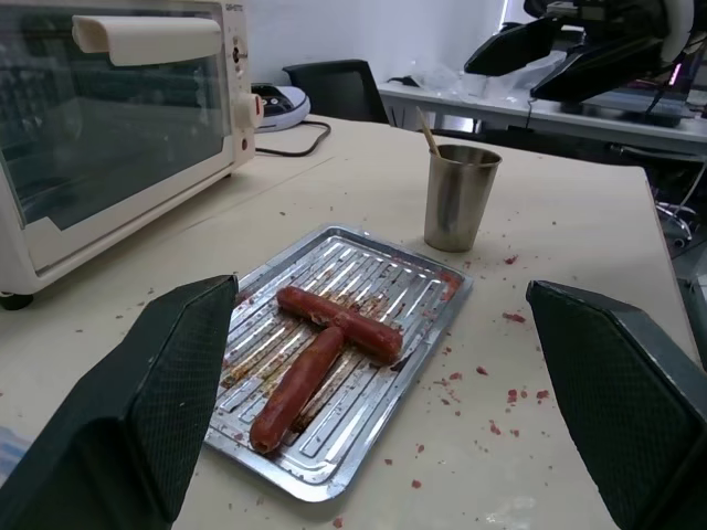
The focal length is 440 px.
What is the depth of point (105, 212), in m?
0.316
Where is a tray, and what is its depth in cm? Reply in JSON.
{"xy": [341, 364], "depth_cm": 25.7}
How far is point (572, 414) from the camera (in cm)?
8.3
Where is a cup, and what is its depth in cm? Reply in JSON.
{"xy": [457, 198], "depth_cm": 37.0}
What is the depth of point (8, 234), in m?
0.248
